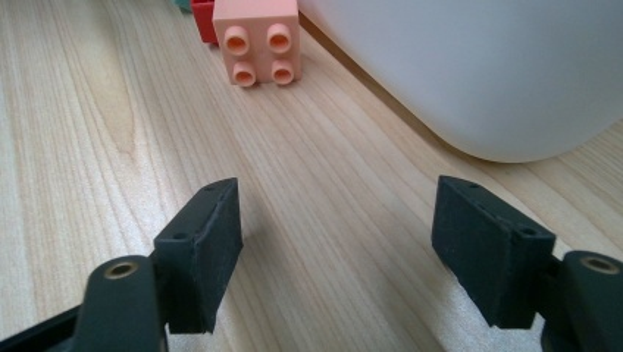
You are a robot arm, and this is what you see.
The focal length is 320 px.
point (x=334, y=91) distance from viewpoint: 14.1 cm
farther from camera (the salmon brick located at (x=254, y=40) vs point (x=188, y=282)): the salmon brick located at (x=254, y=40)
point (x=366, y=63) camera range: 12.8 cm
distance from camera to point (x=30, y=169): 12.0 cm
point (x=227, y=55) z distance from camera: 12.7 cm
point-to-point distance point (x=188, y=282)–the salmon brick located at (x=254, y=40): 9.7 cm
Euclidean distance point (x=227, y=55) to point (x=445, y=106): 8.5 cm
